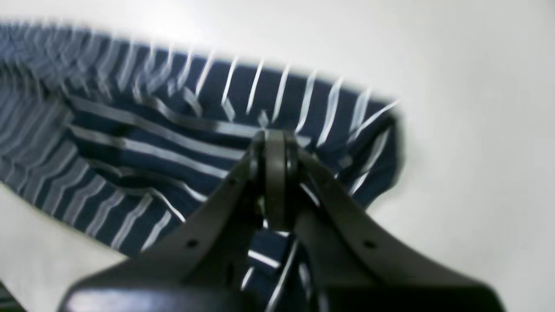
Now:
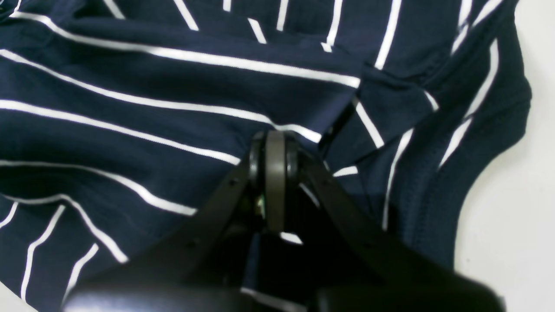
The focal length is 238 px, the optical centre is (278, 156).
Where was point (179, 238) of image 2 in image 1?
on the gripper
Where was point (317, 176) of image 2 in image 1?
on the gripper
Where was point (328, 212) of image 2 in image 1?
on the gripper
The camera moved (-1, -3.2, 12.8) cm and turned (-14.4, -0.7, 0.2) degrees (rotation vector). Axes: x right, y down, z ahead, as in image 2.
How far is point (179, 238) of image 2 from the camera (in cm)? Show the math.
In image 1: it moves with the camera, so can't triangulate
Estimated depth ≈ 6.0 cm
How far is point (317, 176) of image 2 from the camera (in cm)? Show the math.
In image 1: it moves with the camera, so can't triangulate
Estimated depth ≈ 8.9 cm
